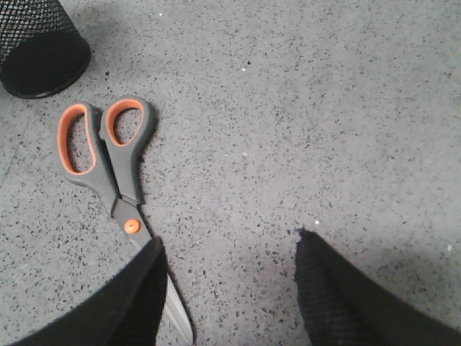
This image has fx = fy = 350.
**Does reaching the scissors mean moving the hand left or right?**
Left

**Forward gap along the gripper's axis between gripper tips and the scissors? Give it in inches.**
5.3 inches

